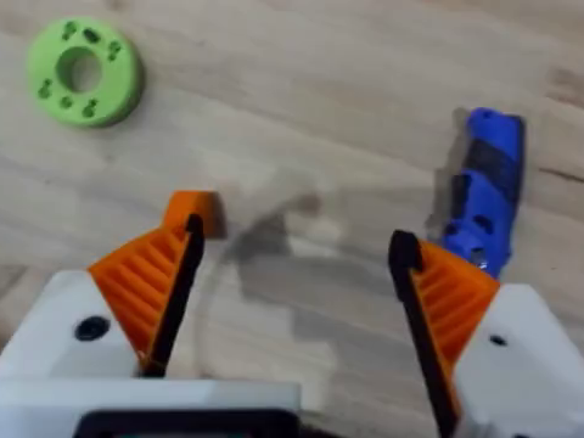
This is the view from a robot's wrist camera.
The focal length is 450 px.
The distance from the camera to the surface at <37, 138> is 37.5 cm.
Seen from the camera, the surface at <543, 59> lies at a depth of 36.8 cm.
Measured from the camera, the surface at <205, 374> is 38.5 cm away.
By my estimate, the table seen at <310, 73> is 37.0 cm from the camera.
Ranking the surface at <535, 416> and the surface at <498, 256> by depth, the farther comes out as the surface at <498, 256>.
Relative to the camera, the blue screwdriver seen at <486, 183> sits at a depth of 33.6 cm.
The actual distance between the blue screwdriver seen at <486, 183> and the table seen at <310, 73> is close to 16.5 cm.
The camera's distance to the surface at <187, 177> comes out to 37.6 cm.
